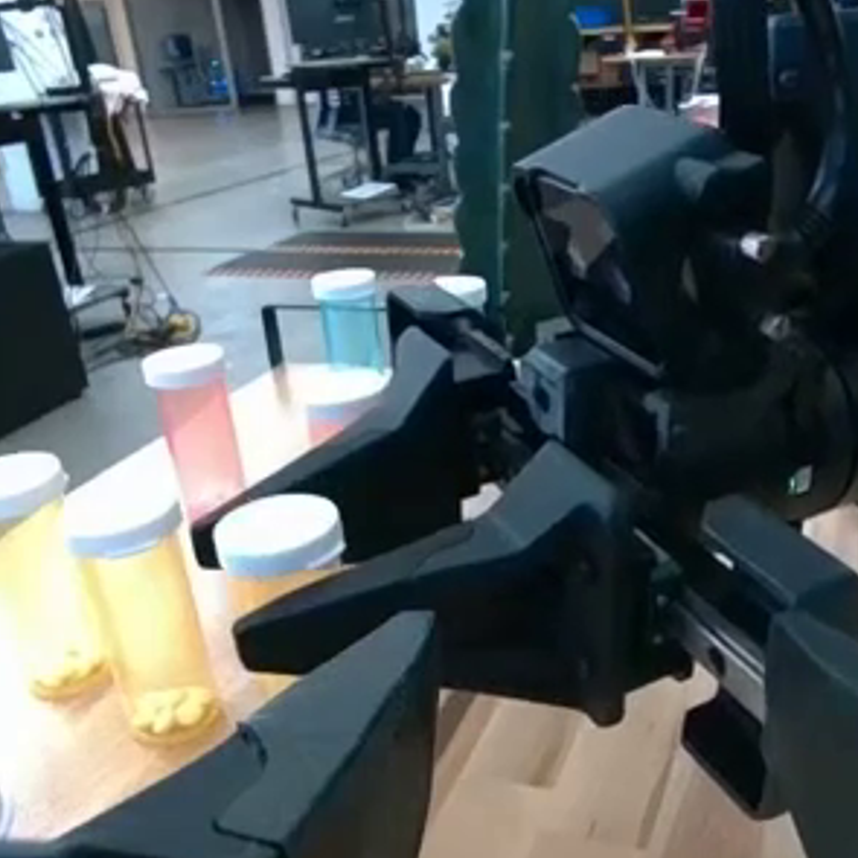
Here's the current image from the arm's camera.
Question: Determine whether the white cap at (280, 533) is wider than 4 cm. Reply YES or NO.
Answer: NO.

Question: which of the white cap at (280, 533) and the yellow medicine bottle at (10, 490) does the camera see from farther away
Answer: The yellow medicine bottle.

